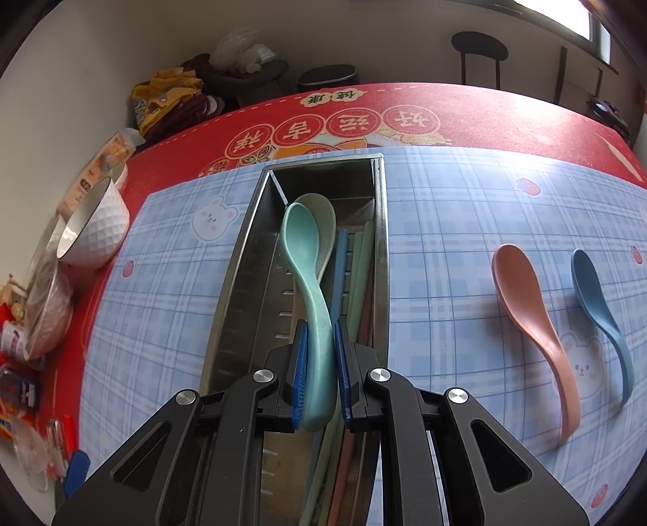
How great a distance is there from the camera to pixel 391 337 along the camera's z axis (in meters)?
0.144

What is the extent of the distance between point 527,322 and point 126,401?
13.04 inches

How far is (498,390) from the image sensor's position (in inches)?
4.29

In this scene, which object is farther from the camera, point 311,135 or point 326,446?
point 311,135

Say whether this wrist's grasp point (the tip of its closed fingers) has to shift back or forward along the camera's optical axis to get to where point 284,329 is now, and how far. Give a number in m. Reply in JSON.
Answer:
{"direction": "forward", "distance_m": 0.034}

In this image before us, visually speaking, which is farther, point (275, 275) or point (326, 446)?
point (275, 275)

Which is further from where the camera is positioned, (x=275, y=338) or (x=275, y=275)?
(x=275, y=275)

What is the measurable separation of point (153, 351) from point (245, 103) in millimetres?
947

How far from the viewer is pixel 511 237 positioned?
0.152 m

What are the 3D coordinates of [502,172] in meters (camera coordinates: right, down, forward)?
(0.180, -0.094, 0.183)

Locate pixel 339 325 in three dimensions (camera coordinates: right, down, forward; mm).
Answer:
(9, 25, 110)

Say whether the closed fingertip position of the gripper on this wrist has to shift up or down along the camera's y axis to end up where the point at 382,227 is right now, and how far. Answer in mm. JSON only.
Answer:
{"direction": "up", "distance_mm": 60}

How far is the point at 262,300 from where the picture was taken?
178 millimetres

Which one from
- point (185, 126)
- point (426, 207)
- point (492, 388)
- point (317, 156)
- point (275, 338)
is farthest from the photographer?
point (185, 126)

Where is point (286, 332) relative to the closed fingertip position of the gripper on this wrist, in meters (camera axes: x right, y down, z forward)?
(-0.022, 0.006, 0.032)

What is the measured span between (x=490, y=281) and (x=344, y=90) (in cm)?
36.3

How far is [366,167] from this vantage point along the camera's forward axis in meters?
0.173

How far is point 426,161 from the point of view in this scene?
0.685ft

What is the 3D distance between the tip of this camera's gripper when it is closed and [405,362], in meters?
0.054

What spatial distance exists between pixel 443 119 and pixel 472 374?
0.283m

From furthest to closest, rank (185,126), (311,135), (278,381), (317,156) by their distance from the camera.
(185,126) > (311,135) > (317,156) > (278,381)

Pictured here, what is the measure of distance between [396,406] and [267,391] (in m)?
0.040

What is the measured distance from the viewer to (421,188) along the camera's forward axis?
19.4 centimetres

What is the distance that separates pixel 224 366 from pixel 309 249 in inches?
3.44

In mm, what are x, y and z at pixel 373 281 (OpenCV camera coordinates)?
(35, 8, 158)

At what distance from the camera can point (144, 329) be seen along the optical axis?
0.194 meters

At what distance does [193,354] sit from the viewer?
0.170m
